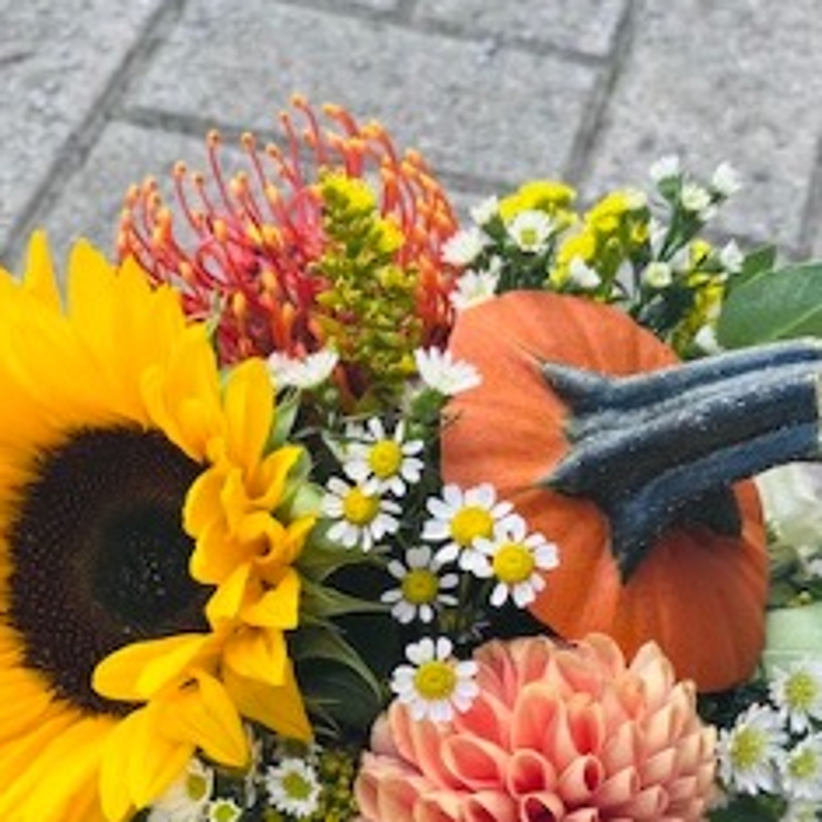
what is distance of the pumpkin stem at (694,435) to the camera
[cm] 72.0
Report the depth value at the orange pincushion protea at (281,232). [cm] 76.0
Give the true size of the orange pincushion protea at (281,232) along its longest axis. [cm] 8.1
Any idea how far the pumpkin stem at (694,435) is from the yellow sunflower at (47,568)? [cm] 15.3
